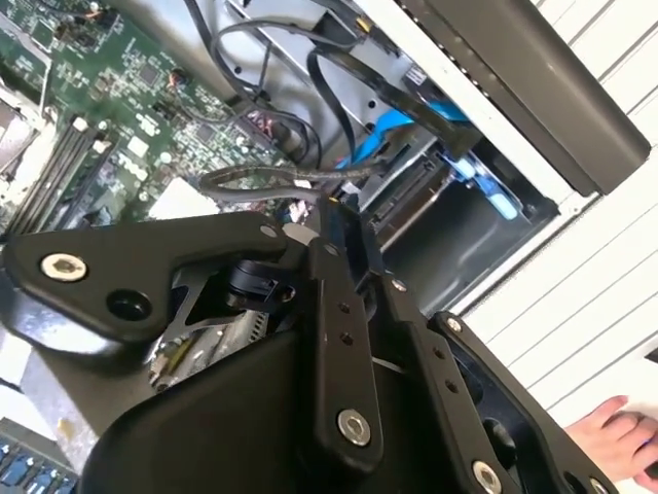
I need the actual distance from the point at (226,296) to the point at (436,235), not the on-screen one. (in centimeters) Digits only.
21.0
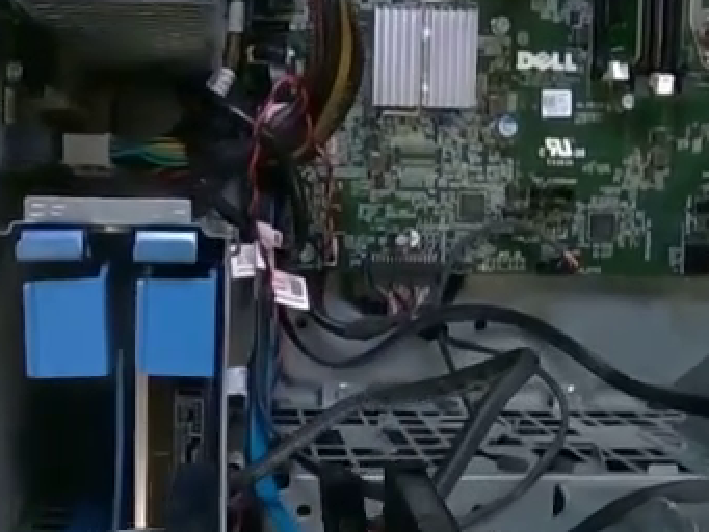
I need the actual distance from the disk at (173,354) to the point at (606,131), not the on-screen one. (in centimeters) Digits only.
23.9
